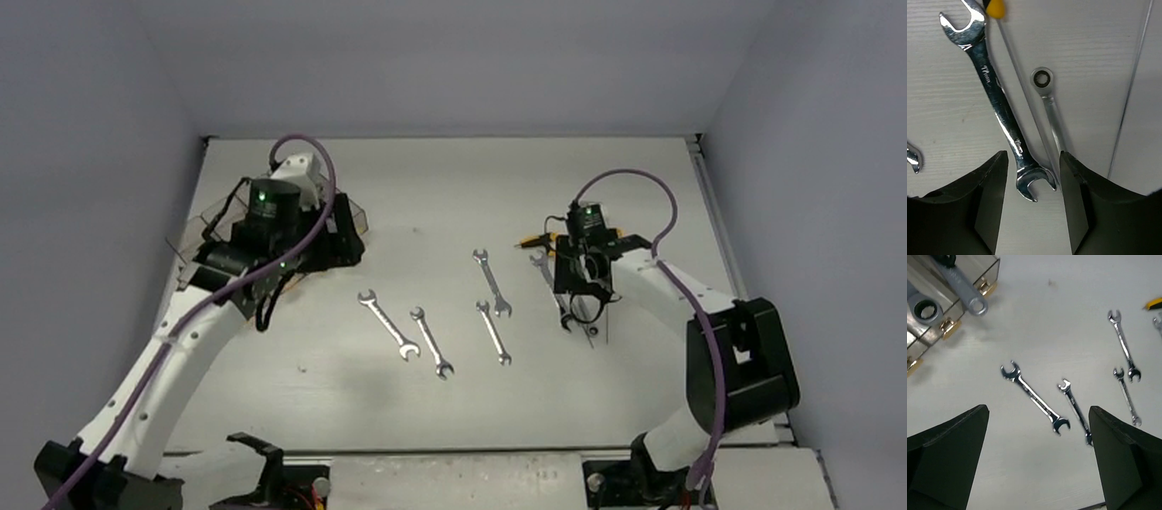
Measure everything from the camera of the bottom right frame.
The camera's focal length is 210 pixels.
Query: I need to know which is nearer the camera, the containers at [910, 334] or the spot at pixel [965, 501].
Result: spot at pixel [965, 501]
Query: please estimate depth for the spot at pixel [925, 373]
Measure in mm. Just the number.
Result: 336
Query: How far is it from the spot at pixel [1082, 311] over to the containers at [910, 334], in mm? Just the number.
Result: 297
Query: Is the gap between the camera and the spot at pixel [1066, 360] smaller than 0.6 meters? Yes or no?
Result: Yes
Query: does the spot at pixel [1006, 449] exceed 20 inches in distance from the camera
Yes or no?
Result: No
